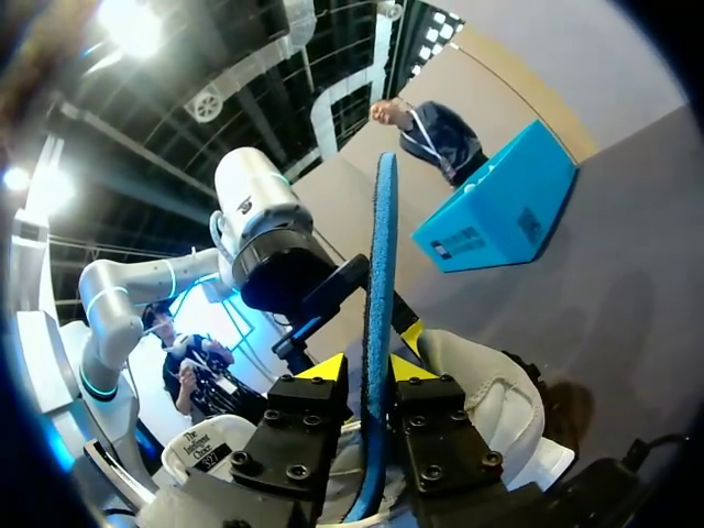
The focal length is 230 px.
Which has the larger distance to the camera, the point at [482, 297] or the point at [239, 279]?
the point at [482, 297]
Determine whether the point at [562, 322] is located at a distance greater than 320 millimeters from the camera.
no
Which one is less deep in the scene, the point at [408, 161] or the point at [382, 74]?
the point at [408, 161]
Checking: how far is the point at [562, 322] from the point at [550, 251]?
146 millimeters
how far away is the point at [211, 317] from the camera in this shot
1520 millimeters
